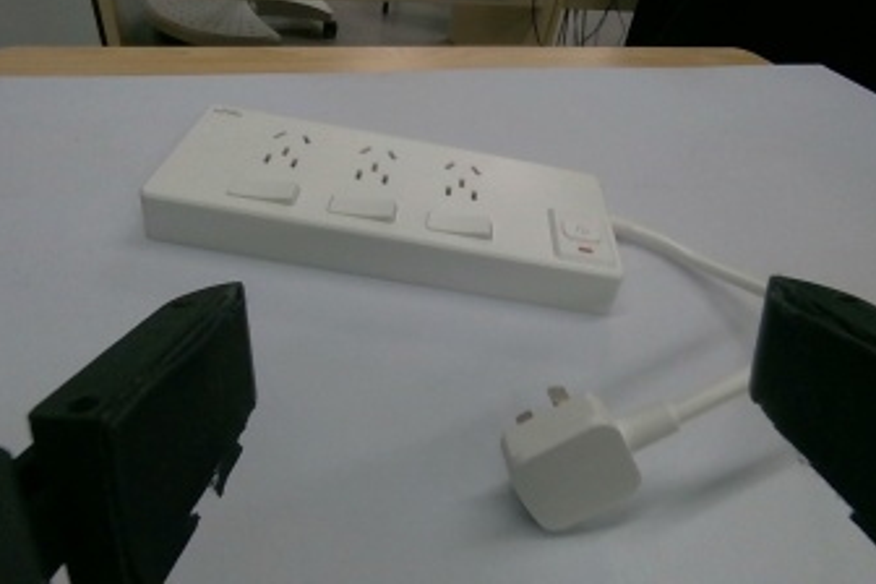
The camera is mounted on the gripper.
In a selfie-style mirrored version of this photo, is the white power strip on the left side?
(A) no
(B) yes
A
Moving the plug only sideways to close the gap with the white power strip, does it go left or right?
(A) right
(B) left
B
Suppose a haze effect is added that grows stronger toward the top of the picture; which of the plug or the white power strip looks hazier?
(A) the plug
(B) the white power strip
B
